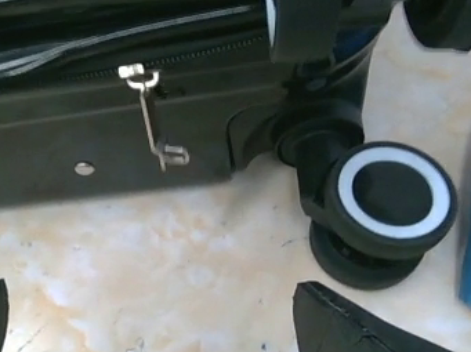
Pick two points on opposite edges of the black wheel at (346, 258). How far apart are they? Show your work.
Physical span ≈ 4.4 cm
Edges: (311, 247), (405, 278)
Span in the image = √((405 - 311)² + (278 - 247)²) = 99 px
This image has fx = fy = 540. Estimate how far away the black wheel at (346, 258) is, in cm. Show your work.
Depth = focal length × physical span / span in the image = 540 × 4.4 / 99 = 24.0 cm
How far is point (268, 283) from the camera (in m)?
0.270
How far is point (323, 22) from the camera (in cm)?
12.0
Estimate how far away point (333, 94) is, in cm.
23.8
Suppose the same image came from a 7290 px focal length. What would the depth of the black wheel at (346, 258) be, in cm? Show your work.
Depth = focal length × physical span / span in the image = 7290 × 4.4 / 99 = 324.0 cm
